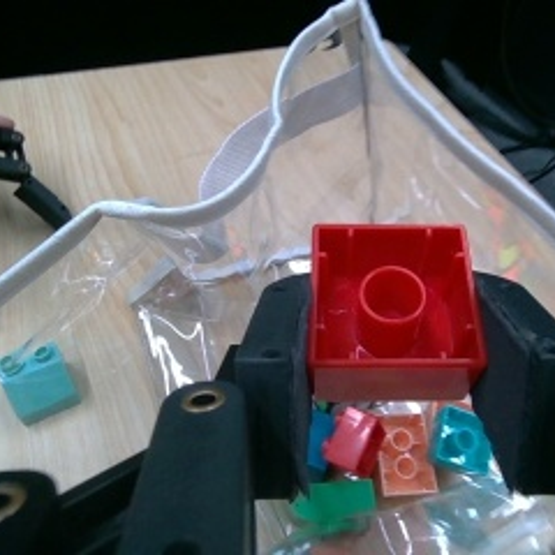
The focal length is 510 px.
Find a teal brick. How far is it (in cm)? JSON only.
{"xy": [33, 382], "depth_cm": 28.3}
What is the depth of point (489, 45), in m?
1.454
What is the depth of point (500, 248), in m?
0.441
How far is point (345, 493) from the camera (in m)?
0.266
